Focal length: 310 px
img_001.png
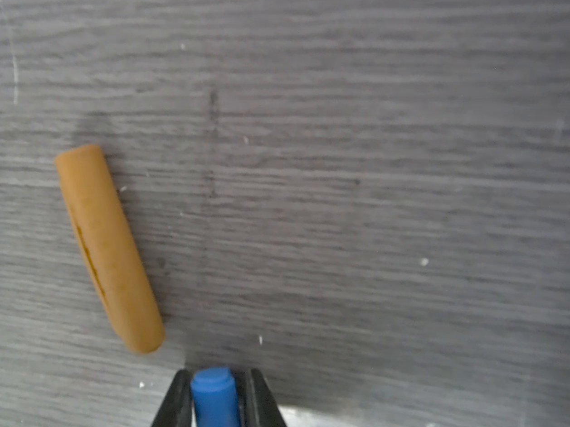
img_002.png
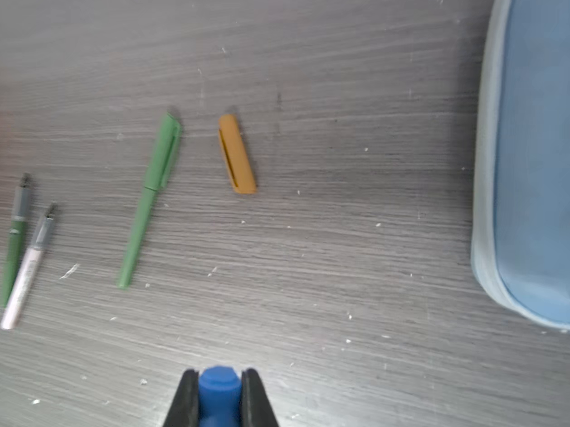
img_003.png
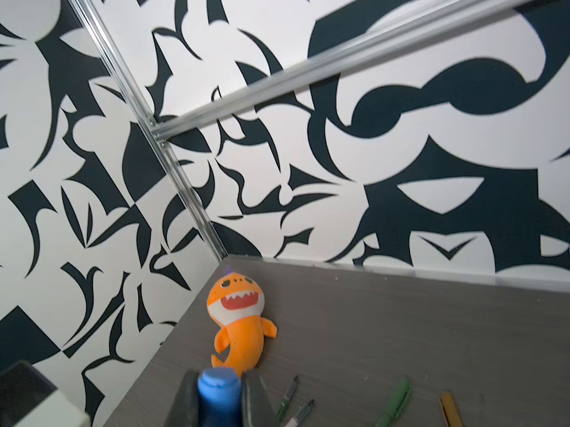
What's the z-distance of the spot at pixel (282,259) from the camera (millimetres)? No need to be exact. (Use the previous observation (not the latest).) 218mm
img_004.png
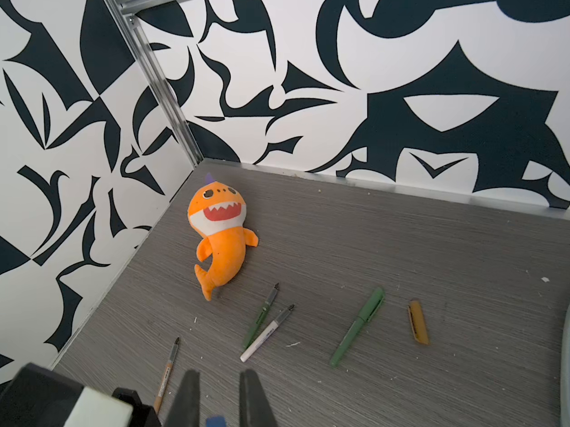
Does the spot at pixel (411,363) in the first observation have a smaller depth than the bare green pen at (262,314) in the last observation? yes
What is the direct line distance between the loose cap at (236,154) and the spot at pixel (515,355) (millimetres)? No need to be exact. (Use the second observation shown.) 195mm
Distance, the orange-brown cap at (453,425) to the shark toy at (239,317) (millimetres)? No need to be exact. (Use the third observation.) 345mm
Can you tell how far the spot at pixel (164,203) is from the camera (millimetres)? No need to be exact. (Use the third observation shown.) 806mm
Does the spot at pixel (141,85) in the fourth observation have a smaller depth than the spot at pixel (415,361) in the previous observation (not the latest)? no
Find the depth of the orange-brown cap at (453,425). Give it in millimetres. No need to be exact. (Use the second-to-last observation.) 436mm
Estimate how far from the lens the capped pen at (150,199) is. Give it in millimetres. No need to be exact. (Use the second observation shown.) 229mm
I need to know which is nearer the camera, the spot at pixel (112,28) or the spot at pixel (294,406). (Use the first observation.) the spot at pixel (112,28)
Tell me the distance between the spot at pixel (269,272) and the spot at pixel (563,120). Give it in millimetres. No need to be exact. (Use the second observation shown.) 165mm
